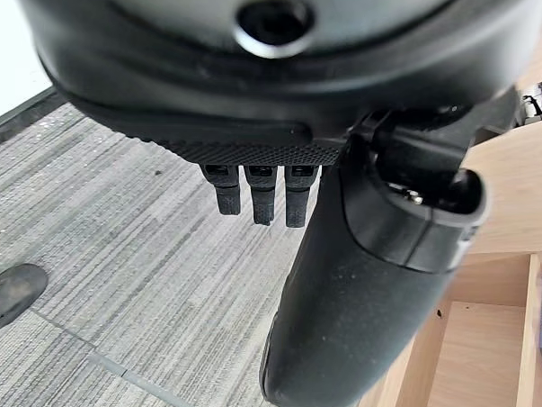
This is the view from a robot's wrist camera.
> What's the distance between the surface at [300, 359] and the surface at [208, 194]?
Approximately 65.4 centimetres.
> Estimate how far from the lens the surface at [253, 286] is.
Depth: 73.3 centimetres.
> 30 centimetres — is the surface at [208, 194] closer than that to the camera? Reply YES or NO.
NO
